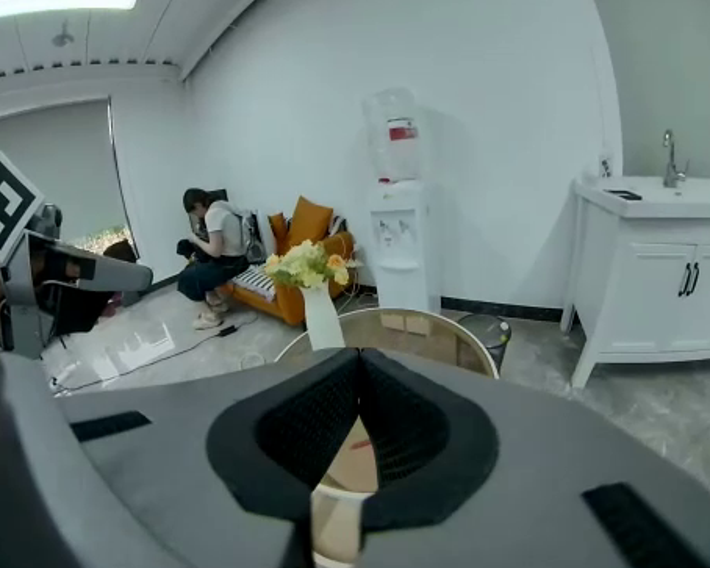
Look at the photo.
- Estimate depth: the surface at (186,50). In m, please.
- about 1.66 metres
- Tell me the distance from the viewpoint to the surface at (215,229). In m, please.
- about 1.46 metres
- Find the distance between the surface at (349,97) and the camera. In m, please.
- about 1.21 metres
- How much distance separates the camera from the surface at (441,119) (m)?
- about 1.01 metres
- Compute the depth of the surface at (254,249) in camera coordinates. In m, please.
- about 1.71 metres
